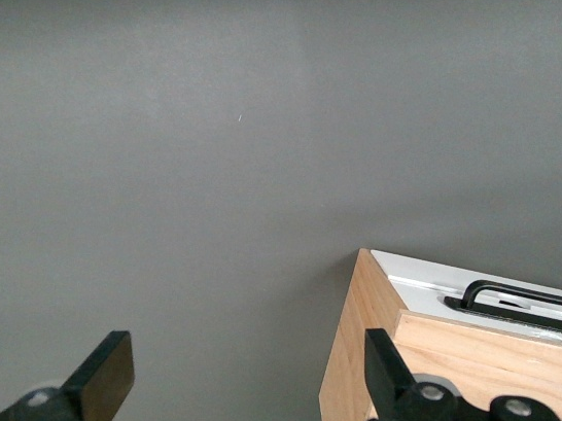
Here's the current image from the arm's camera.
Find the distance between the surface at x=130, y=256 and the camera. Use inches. About 23.3 inches
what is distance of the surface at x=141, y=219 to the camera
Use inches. About 22.8 inches
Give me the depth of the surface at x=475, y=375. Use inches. About 15.6 inches
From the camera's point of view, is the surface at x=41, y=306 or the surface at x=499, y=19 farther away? The surface at x=41, y=306
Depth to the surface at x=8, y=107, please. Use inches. About 21.5 inches
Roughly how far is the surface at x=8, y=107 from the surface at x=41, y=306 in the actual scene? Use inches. About 11.8 inches
